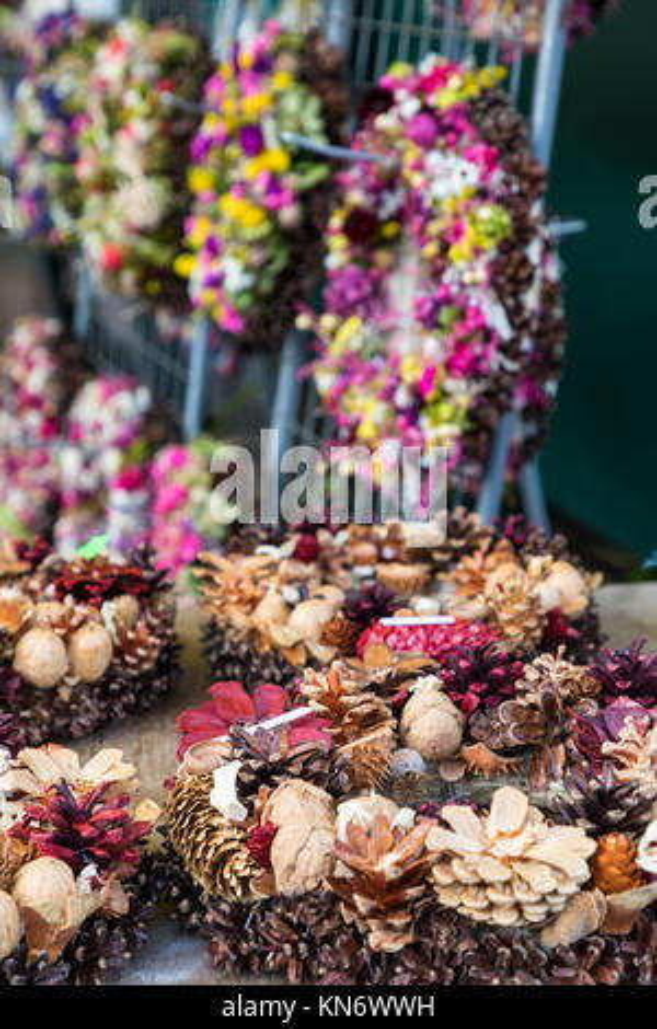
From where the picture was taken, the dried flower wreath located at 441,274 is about 130.5 centimeters away.
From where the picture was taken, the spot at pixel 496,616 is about 90.3 centimeters away.
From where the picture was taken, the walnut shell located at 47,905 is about 67.2 centimeters away.
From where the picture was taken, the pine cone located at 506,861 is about 68.3 centimeters away.
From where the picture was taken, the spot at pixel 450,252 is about 126.0 centimeters away.
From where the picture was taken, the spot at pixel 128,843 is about 71.4 centimeters away.
